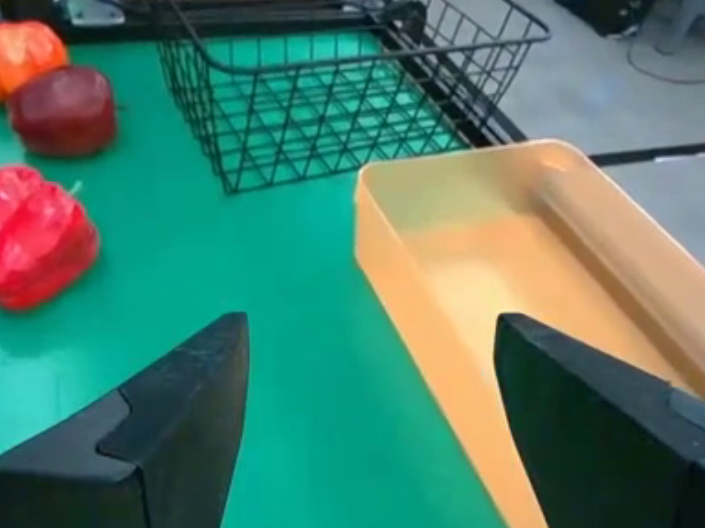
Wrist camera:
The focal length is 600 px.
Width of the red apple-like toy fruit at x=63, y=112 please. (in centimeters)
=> 7.3 cm
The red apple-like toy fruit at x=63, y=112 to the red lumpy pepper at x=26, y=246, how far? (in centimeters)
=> 13.7 cm
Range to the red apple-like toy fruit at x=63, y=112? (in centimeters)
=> 42.7 cm
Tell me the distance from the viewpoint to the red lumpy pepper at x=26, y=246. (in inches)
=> 13.0 in
